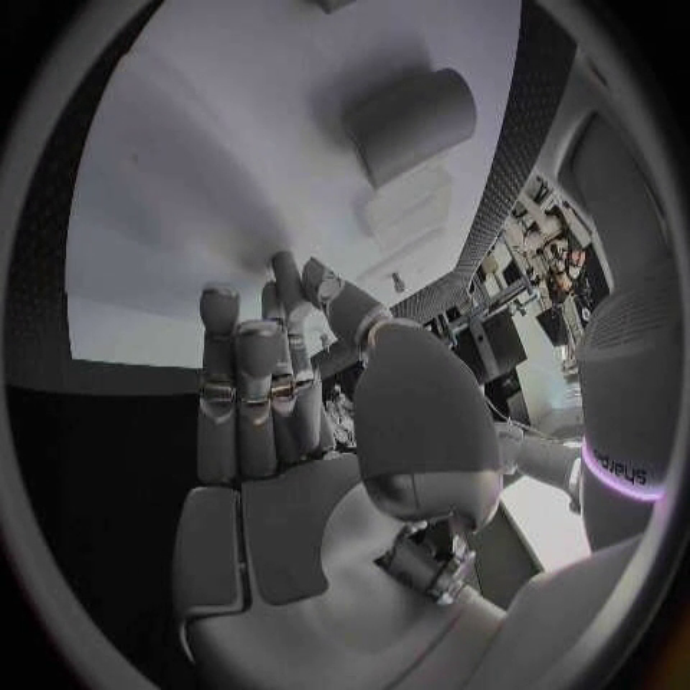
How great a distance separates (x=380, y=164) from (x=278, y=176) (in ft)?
0.178

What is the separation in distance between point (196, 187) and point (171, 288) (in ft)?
0.233

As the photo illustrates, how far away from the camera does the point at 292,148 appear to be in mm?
77

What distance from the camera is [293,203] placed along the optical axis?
10.6 cm

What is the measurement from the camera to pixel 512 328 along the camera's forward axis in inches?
37.27

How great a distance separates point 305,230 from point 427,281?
0.834ft

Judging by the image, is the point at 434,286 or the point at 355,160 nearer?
the point at 355,160

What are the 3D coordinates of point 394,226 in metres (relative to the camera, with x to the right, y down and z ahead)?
(0.049, -0.085, 0.157)

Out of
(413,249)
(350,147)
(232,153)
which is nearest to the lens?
(232,153)

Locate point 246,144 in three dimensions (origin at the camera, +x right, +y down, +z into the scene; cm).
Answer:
(-4.4, -7.5, 6.5)

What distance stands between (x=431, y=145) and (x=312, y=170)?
6.4 centimetres

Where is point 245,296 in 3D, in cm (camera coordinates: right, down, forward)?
(-8.5, -3.4, 15.8)

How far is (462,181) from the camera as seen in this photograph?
0.429 ft

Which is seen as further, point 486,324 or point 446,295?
point 486,324

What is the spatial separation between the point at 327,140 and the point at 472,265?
0.405 m

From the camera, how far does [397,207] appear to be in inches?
5.42

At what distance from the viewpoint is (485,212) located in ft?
0.620

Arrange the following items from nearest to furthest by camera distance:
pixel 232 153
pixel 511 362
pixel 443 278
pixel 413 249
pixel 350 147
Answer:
pixel 232 153
pixel 350 147
pixel 413 249
pixel 443 278
pixel 511 362

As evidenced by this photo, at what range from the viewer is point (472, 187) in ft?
0.459

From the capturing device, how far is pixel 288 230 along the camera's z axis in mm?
122

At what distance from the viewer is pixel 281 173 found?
86mm

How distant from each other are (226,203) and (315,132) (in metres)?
0.056

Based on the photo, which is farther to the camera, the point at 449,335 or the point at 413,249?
the point at 449,335
